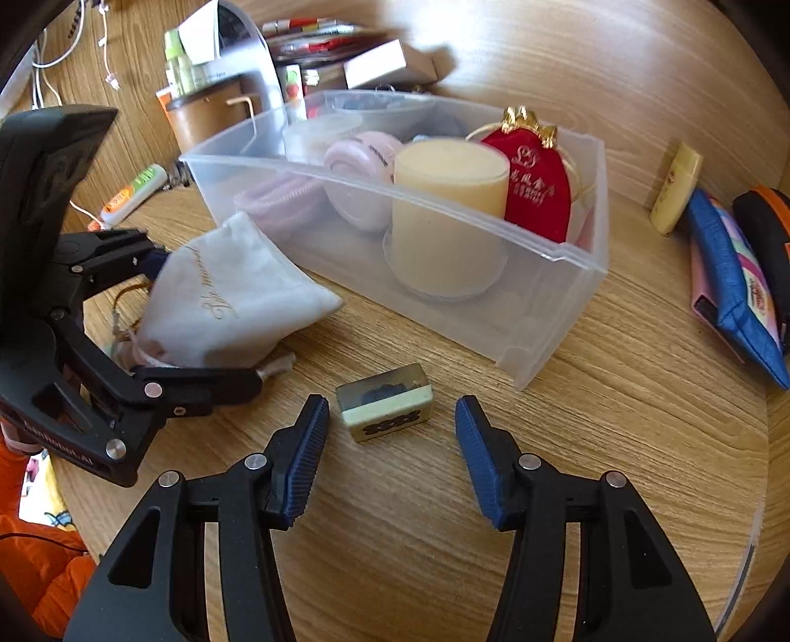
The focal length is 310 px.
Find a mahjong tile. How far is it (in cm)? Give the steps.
Location: (385, 403)
Edge pixels: (341, 417), (432, 387)
Span in pixels = √((432 - 341)² + (417 - 387)²) = 96 px
True span ≈ 3.4 cm
Depth = focal length · true span / span in pixels = 310 · 3.4 / 96 = 11.0 cm
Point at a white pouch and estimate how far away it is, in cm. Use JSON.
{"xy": [232, 292], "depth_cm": 11.8}
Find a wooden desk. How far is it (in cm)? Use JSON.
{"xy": [617, 445], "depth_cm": 10.8}
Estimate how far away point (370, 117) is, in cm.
23.4
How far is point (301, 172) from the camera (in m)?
0.108
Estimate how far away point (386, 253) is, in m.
0.122
